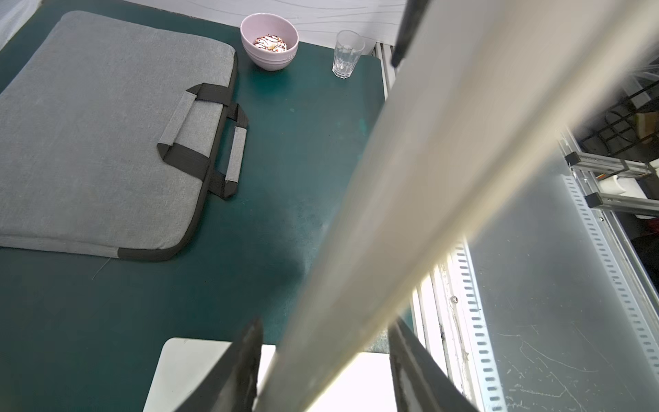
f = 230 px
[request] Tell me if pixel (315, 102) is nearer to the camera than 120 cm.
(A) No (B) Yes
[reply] (B)
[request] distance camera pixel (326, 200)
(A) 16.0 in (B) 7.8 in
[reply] (A)
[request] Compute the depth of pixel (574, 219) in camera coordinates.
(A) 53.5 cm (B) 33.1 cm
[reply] (A)
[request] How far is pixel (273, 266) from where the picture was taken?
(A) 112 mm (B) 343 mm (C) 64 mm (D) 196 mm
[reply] (B)
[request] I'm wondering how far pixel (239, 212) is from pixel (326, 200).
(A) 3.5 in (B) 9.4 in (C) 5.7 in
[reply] (C)
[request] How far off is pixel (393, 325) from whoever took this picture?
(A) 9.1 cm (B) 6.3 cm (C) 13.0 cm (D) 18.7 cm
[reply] (A)
